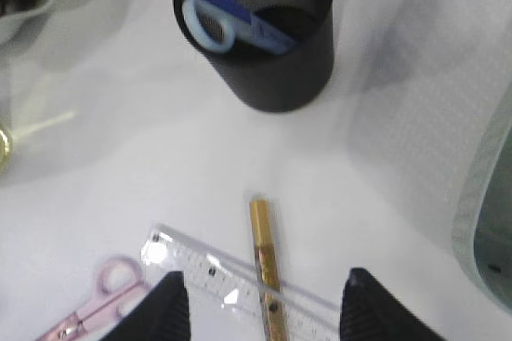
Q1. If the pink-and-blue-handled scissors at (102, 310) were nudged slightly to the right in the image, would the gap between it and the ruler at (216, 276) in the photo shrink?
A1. Yes

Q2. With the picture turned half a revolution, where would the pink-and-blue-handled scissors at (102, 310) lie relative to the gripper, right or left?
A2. Right

